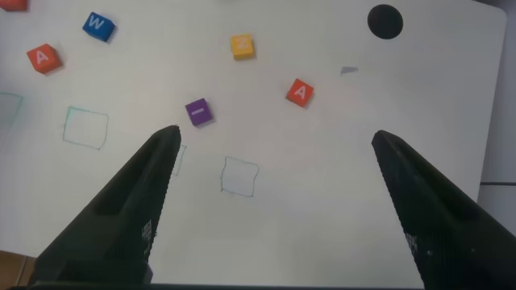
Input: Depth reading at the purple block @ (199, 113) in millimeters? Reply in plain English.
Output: Looks like 367 millimeters.
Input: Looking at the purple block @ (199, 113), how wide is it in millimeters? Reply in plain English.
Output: Around 29 millimeters across.
